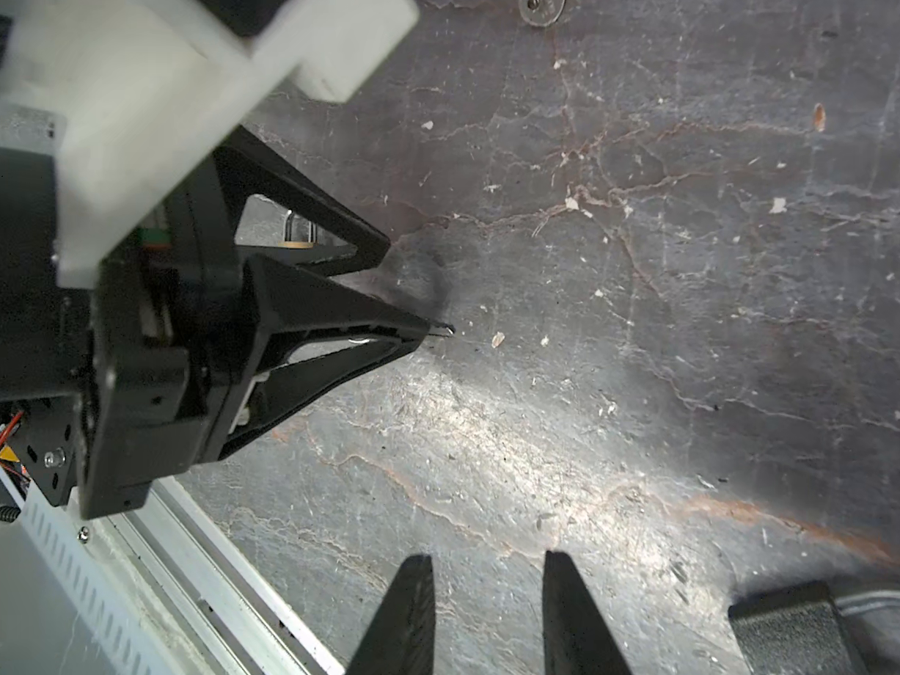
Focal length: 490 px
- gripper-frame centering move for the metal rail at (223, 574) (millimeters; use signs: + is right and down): (-140, 149)
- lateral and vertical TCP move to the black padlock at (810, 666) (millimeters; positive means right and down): (89, 55)
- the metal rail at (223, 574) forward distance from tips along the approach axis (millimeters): 115
